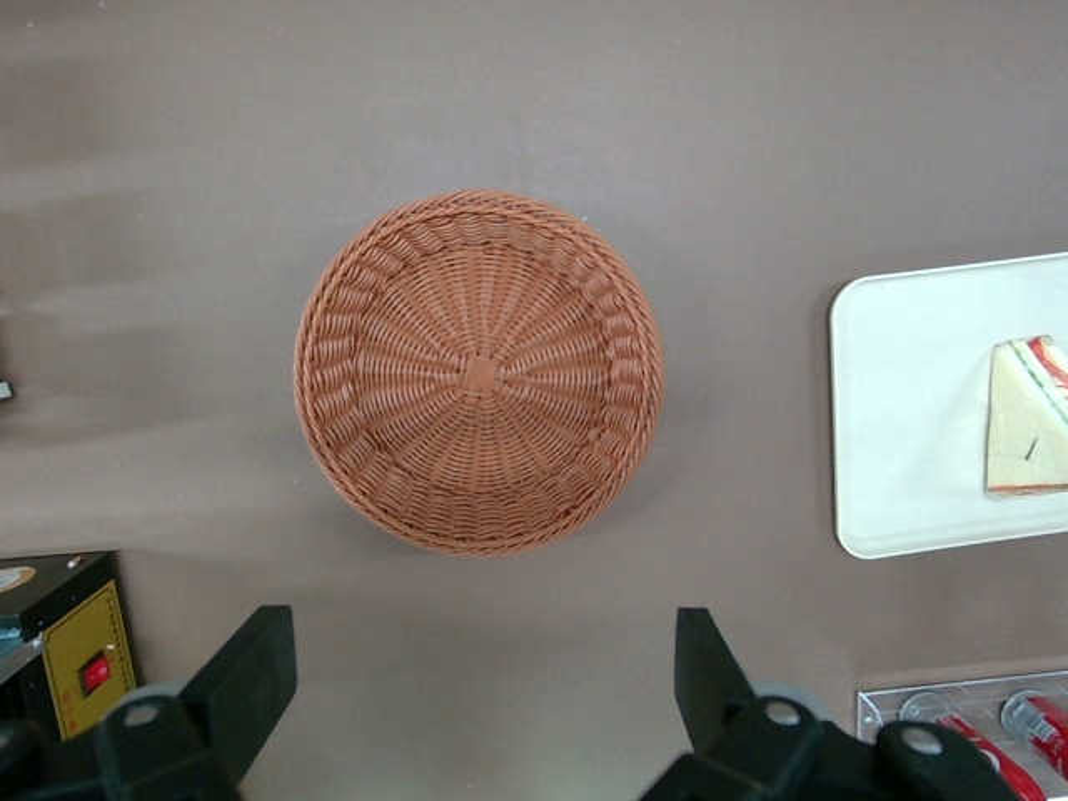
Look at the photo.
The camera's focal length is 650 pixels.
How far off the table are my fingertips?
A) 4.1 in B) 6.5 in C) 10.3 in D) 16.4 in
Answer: D
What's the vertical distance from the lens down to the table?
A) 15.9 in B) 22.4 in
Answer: B
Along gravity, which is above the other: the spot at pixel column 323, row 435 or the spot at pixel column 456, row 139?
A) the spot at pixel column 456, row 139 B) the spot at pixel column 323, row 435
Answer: B
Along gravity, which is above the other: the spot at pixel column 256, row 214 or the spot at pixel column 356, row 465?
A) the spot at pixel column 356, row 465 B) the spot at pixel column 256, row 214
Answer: A
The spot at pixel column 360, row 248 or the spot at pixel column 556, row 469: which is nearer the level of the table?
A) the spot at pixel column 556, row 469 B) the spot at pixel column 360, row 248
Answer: A
